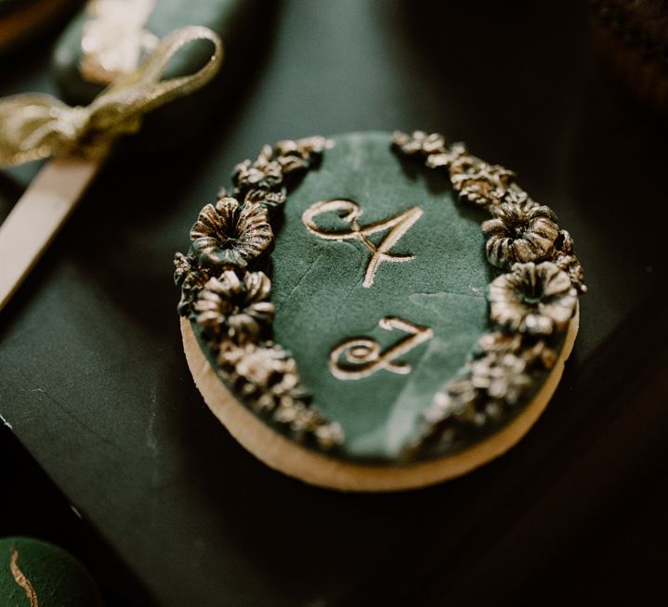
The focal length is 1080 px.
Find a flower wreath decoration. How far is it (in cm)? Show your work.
Pixel: (497, 351)
Edge pixels: (176, 284), (575, 303)
Size in pixels = √((575 − 176)² + (303 − 284)²) = 399 px
True size ≈ 6.9 cm
Depth = focal length × true size ÷ size in pixels = 1080 × 6.9 ÷ 399 = 18.7 cm
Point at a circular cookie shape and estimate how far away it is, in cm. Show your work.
Pixel: (375, 310)
Edge pixels: (180, 302), (576, 318)
Size in pixels = √((576 − 180)² + (318 − 302)²) = 396 px
True size ≈ 6.9 cm
Depth = focal length × true size ÷ size in pixels = 1080 × 6.9 ÷ 396 = 18.8 cm
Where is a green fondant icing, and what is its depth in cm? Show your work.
Pixel: (395, 291)
Edge pixels: (367, 133), (392, 461)
Size in pixels = √((392 − 367)² + (461 − 133)²) = 329 px
True size ≈ 5.9 cm
Depth = focal length × true size ÷ size in pixels = 1080 × 5.9 ÷ 329 = 19.4 cm
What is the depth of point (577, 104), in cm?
23.8
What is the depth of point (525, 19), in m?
0.256
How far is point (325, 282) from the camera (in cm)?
19.5
